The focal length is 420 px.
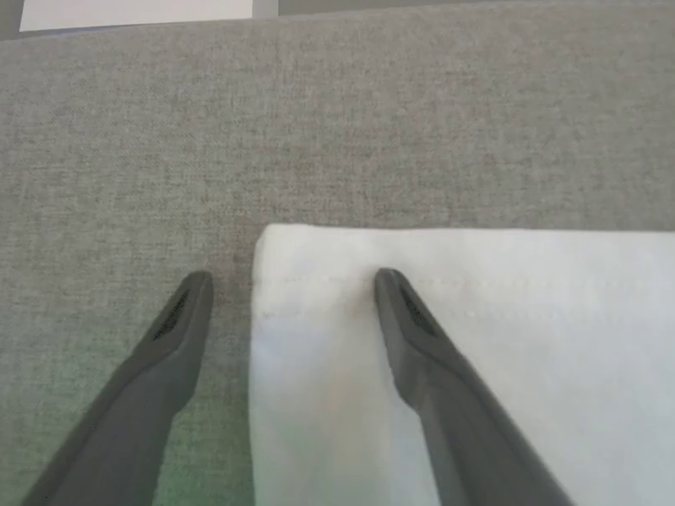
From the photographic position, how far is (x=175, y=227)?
0.106 m

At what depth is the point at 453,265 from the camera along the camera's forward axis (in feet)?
0.348

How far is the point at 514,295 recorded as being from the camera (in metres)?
0.103

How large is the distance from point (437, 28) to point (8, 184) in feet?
0.459

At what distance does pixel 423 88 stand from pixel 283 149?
0.046m

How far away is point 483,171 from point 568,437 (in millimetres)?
67

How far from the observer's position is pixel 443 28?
0.133 m

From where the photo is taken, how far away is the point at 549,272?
10.4 centimetres

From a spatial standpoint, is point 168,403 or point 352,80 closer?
point 168,403

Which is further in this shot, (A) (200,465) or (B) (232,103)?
(B) (232,103)

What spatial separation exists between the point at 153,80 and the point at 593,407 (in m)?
0.147

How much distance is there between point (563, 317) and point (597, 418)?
0.074ft

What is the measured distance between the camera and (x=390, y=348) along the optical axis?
91 mm

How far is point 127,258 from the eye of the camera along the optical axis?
10.5 cm

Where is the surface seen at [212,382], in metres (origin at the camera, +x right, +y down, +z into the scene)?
(-0.031, 0.032, 0.098)

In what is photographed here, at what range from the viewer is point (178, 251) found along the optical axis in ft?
0.343

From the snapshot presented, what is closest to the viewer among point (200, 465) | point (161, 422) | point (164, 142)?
point (161, 422)

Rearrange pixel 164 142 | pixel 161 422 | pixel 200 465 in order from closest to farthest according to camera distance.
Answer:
pixel 161 422 < pixel 200 465 < pixel 164 142

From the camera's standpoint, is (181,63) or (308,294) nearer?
(308,294)

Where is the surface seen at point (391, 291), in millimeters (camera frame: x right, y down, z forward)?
(12, 9, 96)

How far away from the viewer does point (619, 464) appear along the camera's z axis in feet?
0.305

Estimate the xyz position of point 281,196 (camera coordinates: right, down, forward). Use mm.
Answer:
(-15, -16, 113)

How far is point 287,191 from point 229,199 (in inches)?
0.64
